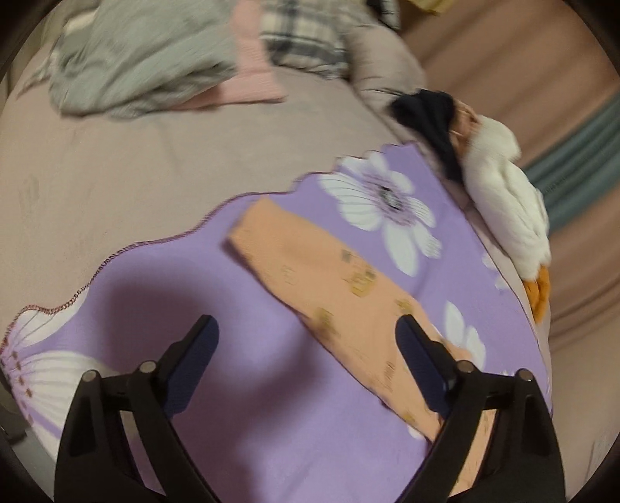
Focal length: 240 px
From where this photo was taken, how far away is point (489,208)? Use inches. 17.2 inches, roughly.
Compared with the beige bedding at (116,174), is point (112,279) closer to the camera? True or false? True.
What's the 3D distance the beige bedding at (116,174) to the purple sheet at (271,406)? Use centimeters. It comes to 21.3 centimeters.
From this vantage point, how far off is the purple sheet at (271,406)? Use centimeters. 13.2 centimeters from the camera.
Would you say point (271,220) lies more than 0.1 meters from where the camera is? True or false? True.
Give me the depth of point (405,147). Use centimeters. Somewhere near 51.2 centimeters.
